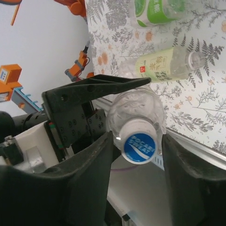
Along the gripper's pointing direction, the pale yellow-green label bottle at pixel <164, 66> lies ahead of the fingertips by 0.197 m.
In this image, the green label bottle at pixel <152, 12> sits on the gripper's right.
The left-right offset of the pale yellow-green label bottle at pixel <164, 66> with respect to the end effector is 0.046 m to the right.
